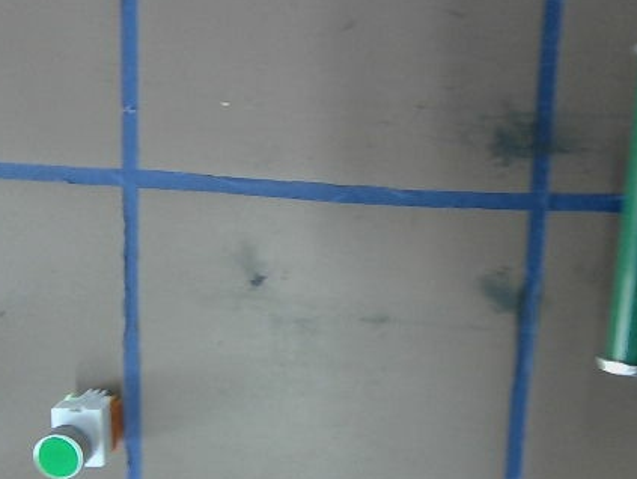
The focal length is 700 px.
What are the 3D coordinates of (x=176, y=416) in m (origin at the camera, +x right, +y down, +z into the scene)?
(-0.090, 0.113, 0.441)

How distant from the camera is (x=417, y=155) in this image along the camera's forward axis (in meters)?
0.410

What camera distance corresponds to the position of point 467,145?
0.407 meters

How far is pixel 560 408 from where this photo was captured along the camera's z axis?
1.381 ft

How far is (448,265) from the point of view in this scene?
0.416m

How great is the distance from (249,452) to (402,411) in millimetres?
102

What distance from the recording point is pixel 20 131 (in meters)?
0.427

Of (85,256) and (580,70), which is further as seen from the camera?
(85,256)

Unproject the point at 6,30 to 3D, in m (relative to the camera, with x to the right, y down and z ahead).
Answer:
(-0.184, -0.123, 0.420)

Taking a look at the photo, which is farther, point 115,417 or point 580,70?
point 115,417

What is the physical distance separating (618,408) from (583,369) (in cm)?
3.3

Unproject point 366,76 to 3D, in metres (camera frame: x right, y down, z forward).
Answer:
(0.028, -0.094, 0.407)

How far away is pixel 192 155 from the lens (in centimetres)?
42.0

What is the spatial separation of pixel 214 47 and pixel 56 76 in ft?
0.318

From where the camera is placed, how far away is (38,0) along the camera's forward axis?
0.417 metres

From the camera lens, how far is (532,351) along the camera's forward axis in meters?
0.418

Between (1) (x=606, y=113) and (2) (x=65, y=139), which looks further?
(2) (x=65, y=139)

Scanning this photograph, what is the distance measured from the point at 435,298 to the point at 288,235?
0.318 ft

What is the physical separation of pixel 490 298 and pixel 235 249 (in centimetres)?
15.7

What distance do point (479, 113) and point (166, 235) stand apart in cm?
20.0

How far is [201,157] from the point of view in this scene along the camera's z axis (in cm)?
42.0
